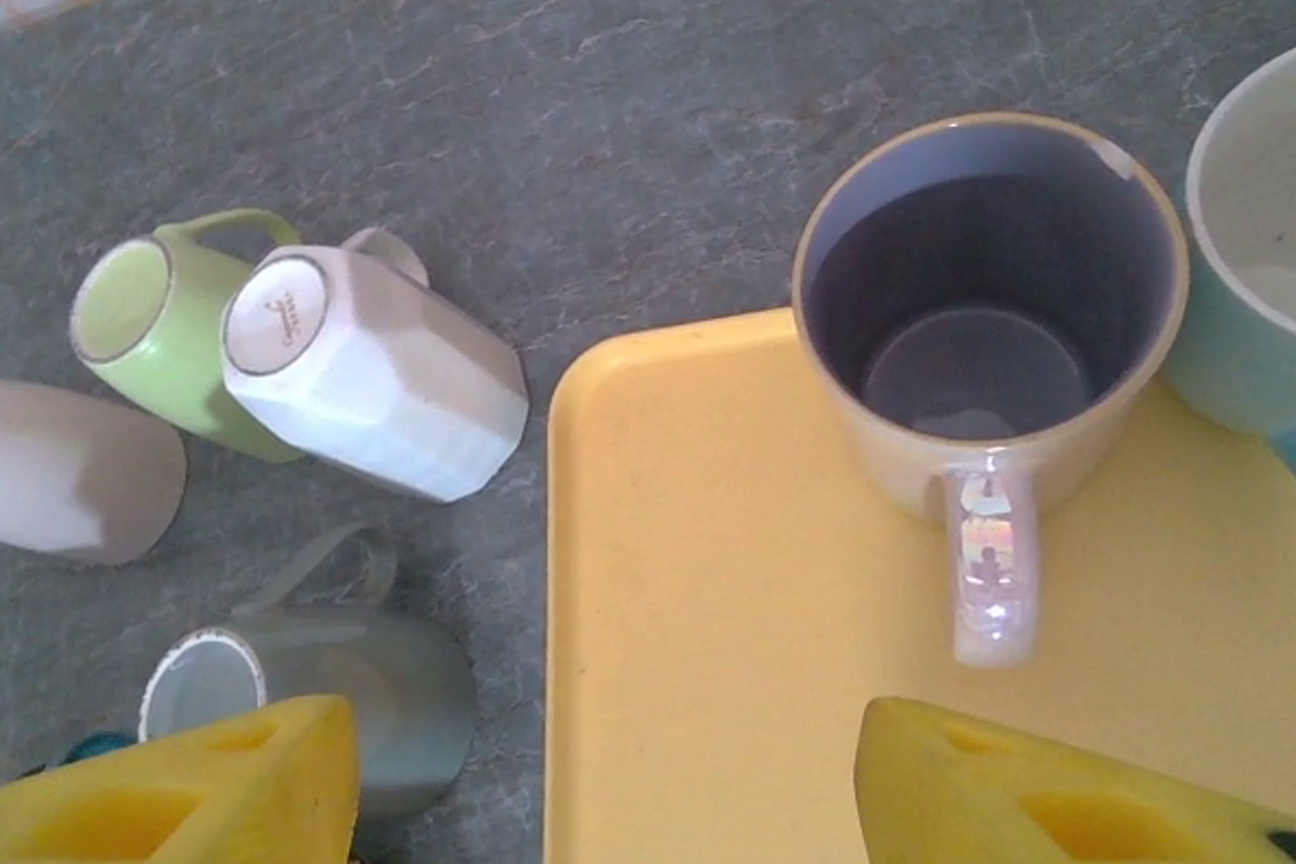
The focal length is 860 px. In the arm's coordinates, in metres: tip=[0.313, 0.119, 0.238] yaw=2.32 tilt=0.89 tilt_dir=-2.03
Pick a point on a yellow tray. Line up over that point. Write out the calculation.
Yellow tray: pixel (729, 620)
Spot straight below the gripper: (870, 735)
Offset right in the image ≈ -0.045 m
Offset up in the image ≈ 0.039 m
Image right, in the arm's axes = (cos(yaw), sin(yaw)) = (cos(2.32), sin(2.32)) = (-0.681, 0.732)
Image up, in the arm's axes = (-sin(yaw), cos(yaw)) = (-0.732, -0.681)
Move = offset right · image right + offset up · image up = -0.045 · (-0.681, 0.732) + 0.039 · (-0.732, -0.681) = (0.002, -0.059) m
New position = tip + move = (0.313, 0.119) + (0.002, -0.059) = (0.315, 0.060) m
Distance to move = √(0.002² + (-0.059)²) = 0.059 m
Already lined up (within 0.02 m)? 0.059 ≥ 0.02, so no
